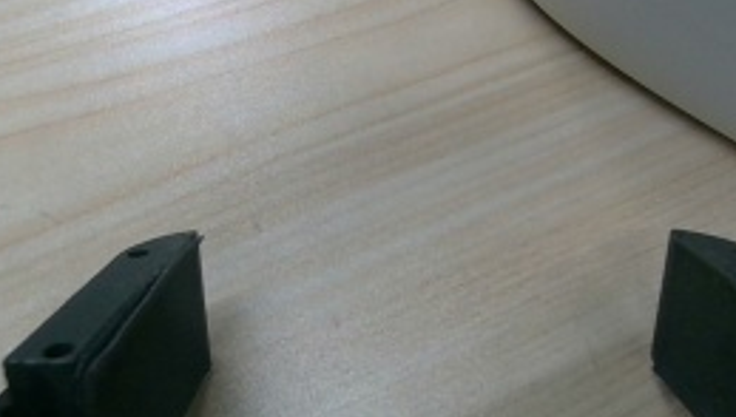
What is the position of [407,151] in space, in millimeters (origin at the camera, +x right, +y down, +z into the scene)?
(9, -12, 133)

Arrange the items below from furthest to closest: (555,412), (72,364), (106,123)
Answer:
(106,123) → (555,412) → (72,364)

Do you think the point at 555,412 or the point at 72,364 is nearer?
the point at 72,364

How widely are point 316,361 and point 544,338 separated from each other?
0.138ft

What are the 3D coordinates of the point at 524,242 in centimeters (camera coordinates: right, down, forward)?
(3.1, 0.7, 12.3)

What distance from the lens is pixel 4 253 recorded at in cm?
12.1

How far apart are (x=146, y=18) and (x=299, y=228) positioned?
0.236 ft

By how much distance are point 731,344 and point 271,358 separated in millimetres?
73

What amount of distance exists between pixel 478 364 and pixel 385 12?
92 millimetres

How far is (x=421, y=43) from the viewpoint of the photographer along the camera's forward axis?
0.151 m

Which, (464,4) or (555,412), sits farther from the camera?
(464,4)

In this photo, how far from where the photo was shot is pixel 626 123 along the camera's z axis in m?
0.138

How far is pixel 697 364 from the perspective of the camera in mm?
84

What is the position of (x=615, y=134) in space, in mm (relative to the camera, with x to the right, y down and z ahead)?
(55, -16, 136)

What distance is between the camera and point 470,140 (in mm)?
135

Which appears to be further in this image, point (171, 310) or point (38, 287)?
point (38, 287)

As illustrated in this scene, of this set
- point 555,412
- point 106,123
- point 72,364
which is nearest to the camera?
point 72,364

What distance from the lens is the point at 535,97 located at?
14.2 cm

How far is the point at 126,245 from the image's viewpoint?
0.122 meters

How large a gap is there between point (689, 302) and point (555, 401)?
0.033m

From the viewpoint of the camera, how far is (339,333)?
0.373 feet

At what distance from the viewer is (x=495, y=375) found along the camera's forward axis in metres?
0.109

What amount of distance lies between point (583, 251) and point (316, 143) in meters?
0.060
